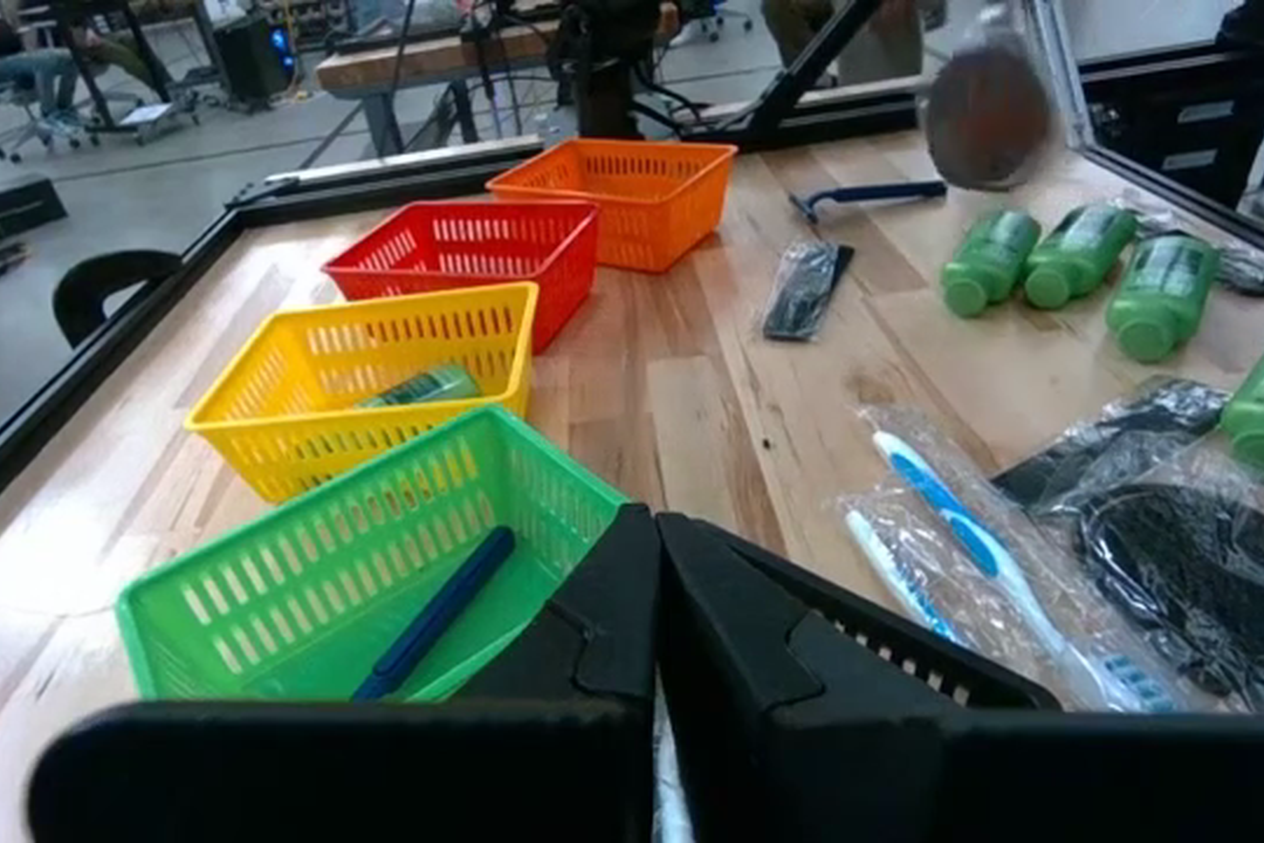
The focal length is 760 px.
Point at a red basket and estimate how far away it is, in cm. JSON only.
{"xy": [445, 244], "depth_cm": 63.6}
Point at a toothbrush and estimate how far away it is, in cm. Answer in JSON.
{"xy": [1110, 682], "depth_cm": 25.2}
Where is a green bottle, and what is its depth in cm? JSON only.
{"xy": [1157, 303], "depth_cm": 39.2}
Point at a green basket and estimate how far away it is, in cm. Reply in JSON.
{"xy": [268, 619], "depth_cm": 31.4}
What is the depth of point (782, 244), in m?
0.591
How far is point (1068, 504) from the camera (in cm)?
31.5
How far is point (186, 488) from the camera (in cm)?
44.9
